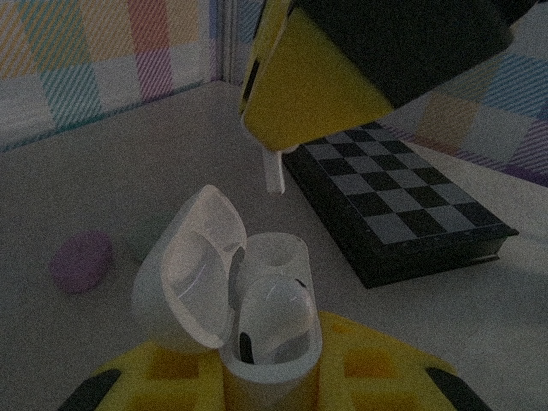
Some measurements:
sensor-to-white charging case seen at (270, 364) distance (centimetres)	6.3
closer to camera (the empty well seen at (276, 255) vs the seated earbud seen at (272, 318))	seated earbud
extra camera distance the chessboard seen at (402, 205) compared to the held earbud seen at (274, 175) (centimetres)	26.7
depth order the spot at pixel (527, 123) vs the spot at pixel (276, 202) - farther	spot at pixel (527, 123)
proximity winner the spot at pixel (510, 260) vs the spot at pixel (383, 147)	spot at pixel (510, 260)
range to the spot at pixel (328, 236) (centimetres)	38.4
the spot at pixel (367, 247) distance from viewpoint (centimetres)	32.1
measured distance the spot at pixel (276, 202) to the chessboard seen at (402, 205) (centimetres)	14.8
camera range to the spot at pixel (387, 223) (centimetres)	34.8
